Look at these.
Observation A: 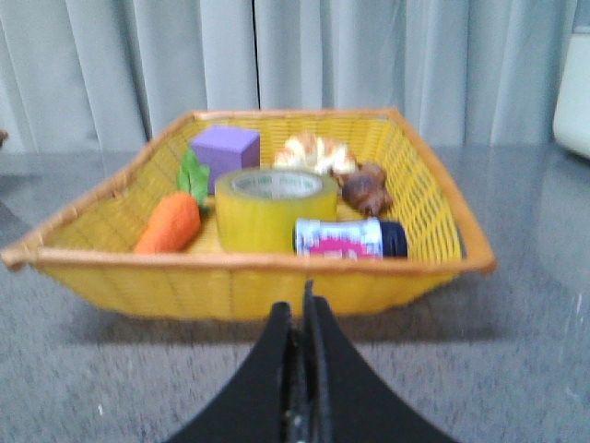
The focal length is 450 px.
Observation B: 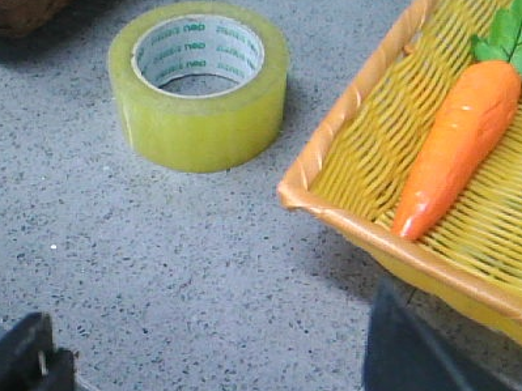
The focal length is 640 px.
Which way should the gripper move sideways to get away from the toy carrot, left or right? left
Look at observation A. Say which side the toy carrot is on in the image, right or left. left
